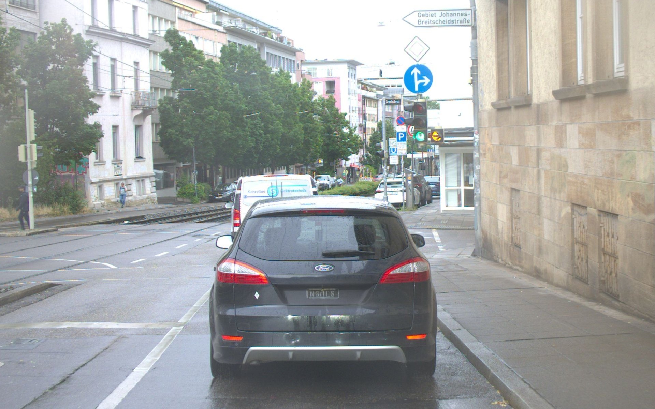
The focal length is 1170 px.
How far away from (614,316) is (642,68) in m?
2.60

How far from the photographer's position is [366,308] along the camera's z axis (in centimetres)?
835

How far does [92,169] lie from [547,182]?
56.4 m

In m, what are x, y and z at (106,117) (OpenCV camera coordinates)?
(-13.39, -5.06, 71.71)

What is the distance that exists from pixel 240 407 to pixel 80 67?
5473 cm

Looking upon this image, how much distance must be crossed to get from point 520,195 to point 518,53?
101 inches

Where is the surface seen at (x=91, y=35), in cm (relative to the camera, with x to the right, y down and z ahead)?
(-1256, -883, 6284)

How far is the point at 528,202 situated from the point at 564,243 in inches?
119

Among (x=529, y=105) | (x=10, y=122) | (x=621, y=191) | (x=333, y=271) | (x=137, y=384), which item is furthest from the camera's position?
(x=10, y=122)

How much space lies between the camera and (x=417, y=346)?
27.8 ft

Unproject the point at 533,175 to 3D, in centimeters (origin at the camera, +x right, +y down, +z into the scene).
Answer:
(320, -38, 1796)

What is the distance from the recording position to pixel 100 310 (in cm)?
1526

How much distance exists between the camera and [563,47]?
51.0ft

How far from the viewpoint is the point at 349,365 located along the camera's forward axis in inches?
330

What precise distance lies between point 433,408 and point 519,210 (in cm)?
1128

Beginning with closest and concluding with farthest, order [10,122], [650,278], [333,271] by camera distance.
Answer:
[333,271] < [650,278] < [10,122]

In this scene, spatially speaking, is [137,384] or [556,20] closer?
[137,384]

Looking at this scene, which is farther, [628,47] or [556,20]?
[556,20]

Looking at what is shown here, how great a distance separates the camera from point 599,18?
13436mm

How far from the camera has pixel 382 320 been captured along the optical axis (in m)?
8.39

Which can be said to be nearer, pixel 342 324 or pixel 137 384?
pixel 342 324

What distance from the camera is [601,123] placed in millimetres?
13582

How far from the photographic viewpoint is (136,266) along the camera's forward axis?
2466 cm
